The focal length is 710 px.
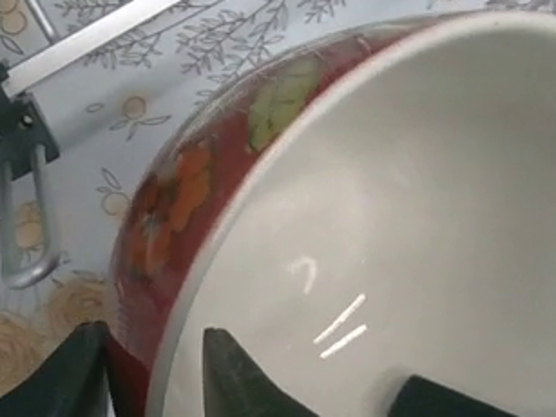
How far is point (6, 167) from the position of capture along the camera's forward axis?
0.189 meters

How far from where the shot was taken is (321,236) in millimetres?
181

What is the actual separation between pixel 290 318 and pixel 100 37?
0.087 metres

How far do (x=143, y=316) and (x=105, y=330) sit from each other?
0.090 feet

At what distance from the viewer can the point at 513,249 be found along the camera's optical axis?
17.4 cm

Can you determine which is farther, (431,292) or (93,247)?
(93,247)

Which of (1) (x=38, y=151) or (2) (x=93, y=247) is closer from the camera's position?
(1) (x=38, y=151)

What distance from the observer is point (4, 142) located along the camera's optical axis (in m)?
0.189

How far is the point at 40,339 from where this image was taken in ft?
0.882

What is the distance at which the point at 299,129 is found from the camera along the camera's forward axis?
3.88 inches

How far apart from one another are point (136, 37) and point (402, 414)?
15.7cm

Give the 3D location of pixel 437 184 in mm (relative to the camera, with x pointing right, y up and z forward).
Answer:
(36, 5, 174)

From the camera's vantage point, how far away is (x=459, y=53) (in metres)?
0.127

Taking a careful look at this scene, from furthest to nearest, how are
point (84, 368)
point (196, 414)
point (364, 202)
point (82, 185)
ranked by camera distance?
point (82, 185) > point (364, 202) > point (196, 414) > point (84, 368)

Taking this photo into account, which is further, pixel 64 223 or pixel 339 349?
pixel 64 223

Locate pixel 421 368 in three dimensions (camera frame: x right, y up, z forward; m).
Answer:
(0.035, -0.040, 0.184)

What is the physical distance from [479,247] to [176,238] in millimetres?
96

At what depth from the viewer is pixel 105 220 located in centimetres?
26.6

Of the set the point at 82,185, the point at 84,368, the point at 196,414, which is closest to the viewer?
the point at 84,368

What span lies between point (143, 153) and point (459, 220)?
0.426 feet

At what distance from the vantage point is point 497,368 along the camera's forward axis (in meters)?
0.178

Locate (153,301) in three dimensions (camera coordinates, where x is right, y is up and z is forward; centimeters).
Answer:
(-1.8, -1.4, 10.3)

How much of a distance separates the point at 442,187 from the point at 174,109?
123mm
